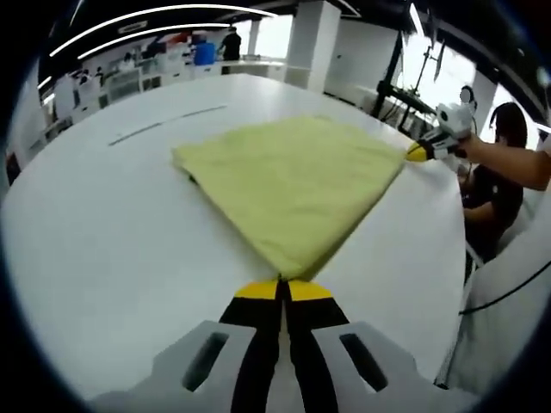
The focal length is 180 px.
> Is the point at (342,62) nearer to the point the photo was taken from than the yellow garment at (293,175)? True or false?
false
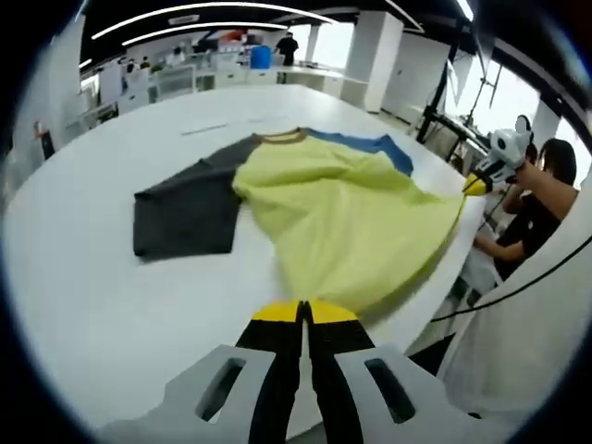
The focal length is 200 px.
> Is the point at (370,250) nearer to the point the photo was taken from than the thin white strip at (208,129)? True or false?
true
